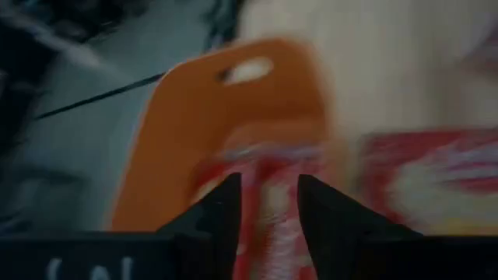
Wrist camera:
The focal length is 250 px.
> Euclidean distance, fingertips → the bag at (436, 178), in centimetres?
15.5cm
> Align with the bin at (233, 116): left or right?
left
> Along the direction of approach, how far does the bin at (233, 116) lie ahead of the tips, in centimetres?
18.6cm
